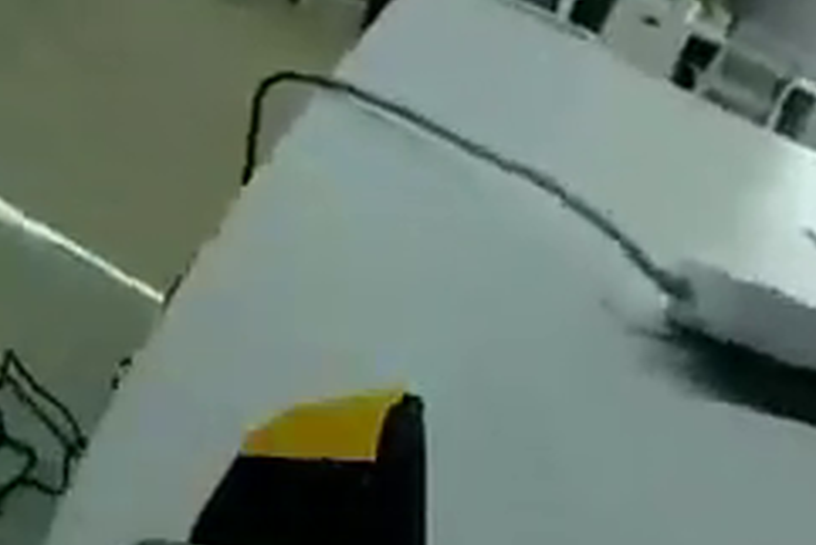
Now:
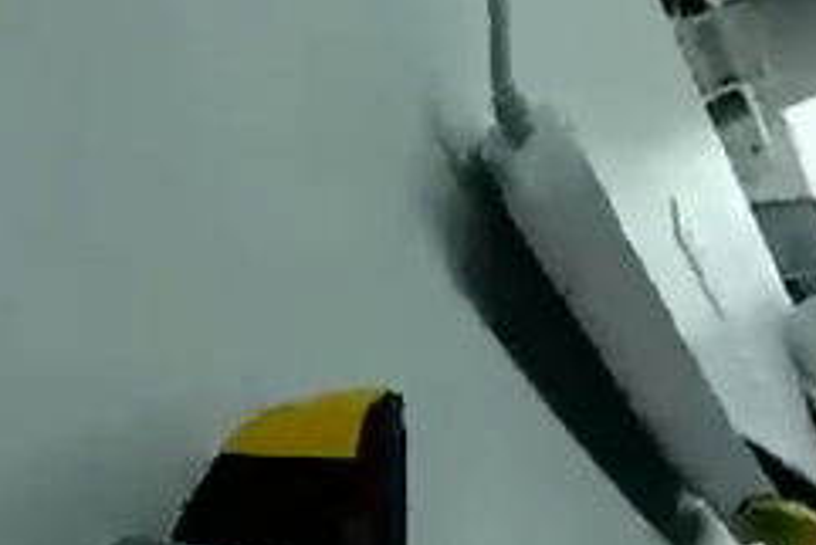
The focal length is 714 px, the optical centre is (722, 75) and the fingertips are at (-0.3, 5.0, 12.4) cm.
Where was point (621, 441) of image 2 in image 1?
out of view
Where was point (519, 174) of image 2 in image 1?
[707, 314]
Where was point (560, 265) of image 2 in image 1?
[781, 345]
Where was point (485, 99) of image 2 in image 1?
[650, 288]
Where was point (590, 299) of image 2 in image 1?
[813, 349]
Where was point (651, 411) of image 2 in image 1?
out of view
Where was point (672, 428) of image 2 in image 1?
out of view
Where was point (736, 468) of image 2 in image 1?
out of view
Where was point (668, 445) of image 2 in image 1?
out of view
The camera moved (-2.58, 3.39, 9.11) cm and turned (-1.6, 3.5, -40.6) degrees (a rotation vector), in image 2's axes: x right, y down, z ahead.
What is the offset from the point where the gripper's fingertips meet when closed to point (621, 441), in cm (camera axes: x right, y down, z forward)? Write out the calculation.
In image 1: out of view, so can't triangulate
Estimated depth ≈ 26.9 cm
Right of the camera ≈ -4.3 cm
Down from the camera ≈ 15.4 cm
From the fingertips = (right, down, depth) − fingertips = (-4.3, 15.4, 26.9) − (-0.3, 5.0, 12.4) = (-4.0, 10.4, 14.5) cm
If I closed now, would that point be between the fingertips? no
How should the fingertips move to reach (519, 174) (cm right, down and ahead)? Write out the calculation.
In image 1: (707, 314)
Lens distortion: too large to triangulate
Estimated depth ≈ 20.4 cm
Right of the camera ≈ -6.0 cm
Down from the camera ≈ 2.9 cm
From the fingertips = (right, down, depth) − fingertips = (-6.0, 2.9, 20.4) − (-0.3, 5.0, 12.4) = (-5.7, -2.1, 8.0) cm
If I closed now, would that point be between the fingertips? no
